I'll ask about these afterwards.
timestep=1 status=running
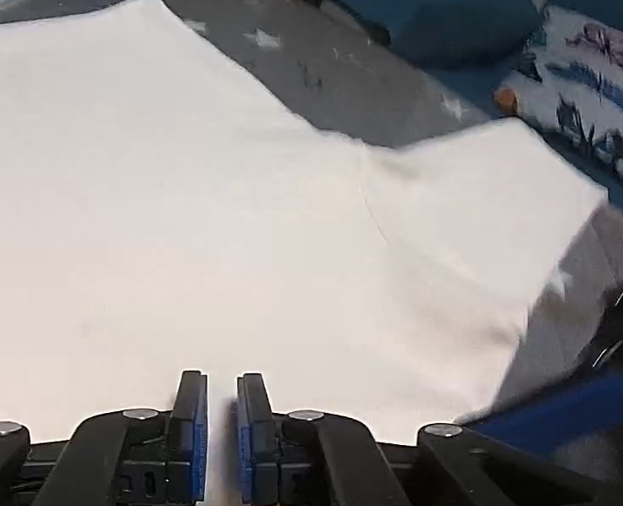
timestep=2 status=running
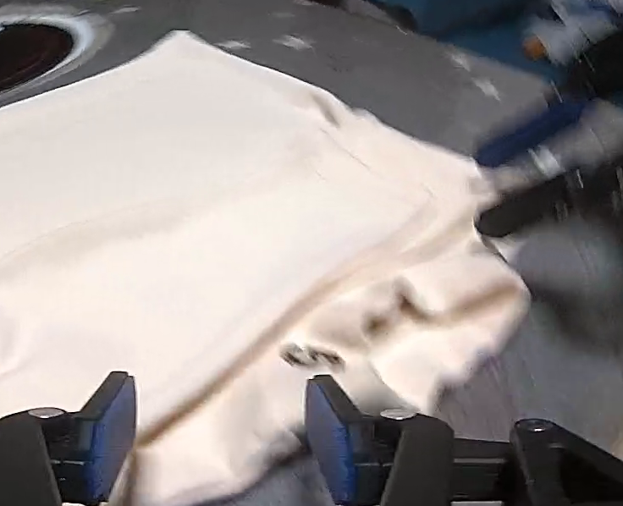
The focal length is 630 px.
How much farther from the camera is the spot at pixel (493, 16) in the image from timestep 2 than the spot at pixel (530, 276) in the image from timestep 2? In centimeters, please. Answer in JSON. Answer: {"answer_cm": 119.5}
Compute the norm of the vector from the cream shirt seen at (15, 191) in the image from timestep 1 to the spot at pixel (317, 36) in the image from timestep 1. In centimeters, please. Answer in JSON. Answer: {"answer_cm": 29.9}
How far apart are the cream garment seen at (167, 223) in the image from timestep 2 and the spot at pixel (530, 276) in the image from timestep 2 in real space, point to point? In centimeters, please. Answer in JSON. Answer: {"answer_cm": 16.6}
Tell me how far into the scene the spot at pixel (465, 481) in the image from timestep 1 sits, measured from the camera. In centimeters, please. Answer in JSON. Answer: {"answer_cm": 8.2}
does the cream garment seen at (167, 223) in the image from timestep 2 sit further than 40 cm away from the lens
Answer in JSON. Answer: {"answer": false}
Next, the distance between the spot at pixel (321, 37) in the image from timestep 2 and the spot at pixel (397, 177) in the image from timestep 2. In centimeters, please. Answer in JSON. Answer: {"answer_cm": 26.1}
